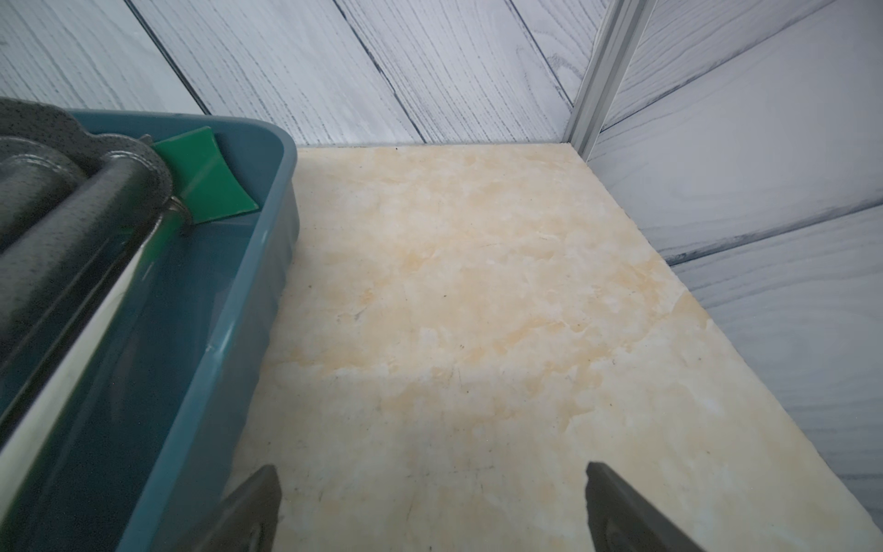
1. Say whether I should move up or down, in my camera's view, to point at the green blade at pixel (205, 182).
up
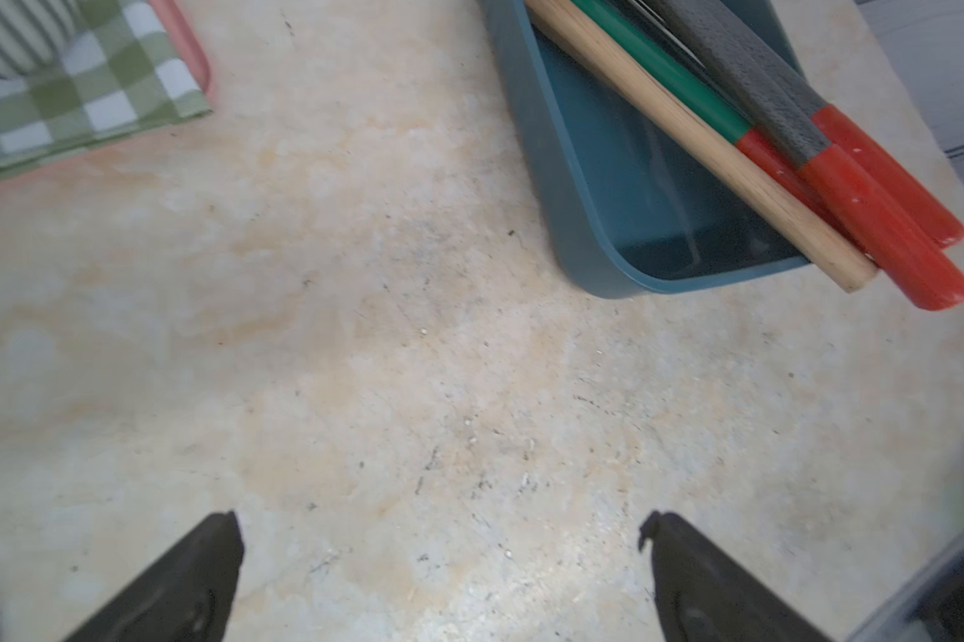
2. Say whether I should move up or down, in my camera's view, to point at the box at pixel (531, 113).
up
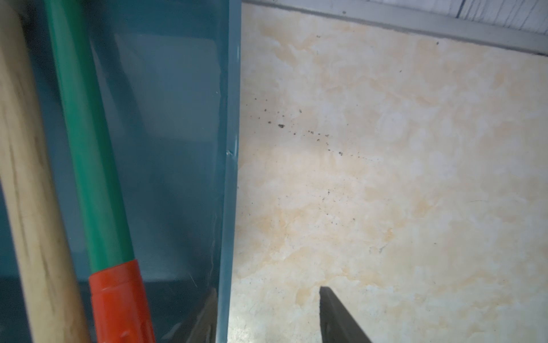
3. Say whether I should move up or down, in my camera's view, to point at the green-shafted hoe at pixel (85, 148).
up
